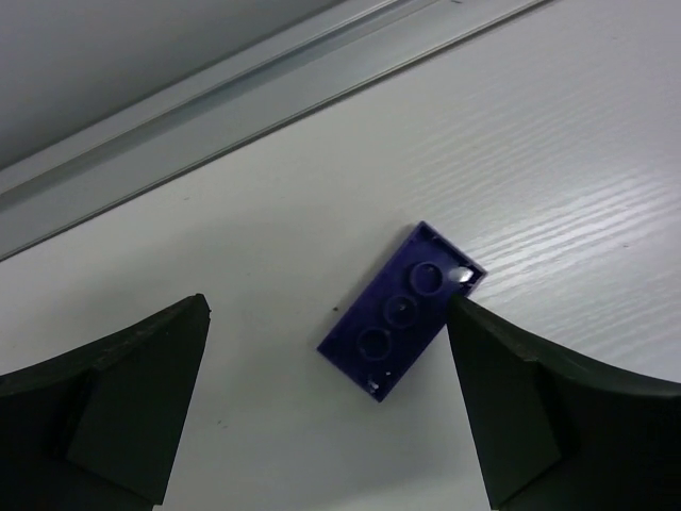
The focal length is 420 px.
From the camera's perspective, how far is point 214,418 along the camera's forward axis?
17.5 centimetres

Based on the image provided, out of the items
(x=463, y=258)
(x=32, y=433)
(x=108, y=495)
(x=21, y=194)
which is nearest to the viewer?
(x=32, y=433)

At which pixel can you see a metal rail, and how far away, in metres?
(213, 117), 0.186 metres

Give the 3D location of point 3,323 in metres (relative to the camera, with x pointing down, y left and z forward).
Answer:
(0.030, 0.153, 0.186)

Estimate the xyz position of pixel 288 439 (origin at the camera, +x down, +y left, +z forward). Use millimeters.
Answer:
(76, 23, 171)

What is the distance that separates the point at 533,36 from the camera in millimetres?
171

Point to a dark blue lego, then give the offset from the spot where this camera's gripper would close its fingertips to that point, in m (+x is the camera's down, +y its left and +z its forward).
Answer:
(402,311), offset (0.003, -0.030, 0.015)

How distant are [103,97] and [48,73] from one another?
23 millimetres

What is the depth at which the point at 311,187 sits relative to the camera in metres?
0.176

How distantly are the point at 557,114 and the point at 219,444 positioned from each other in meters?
0.195

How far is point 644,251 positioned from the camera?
0.163 metres

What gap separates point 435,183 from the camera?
0.563 ft

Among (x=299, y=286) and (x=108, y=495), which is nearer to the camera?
(x=108, y=495)

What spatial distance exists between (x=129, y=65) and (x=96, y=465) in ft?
0.575

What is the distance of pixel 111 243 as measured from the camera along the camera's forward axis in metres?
0.183

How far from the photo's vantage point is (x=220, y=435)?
0.174m

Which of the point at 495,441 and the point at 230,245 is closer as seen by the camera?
the point at 495,441

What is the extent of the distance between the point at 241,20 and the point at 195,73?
0.110 ft

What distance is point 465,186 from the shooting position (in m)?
0.171
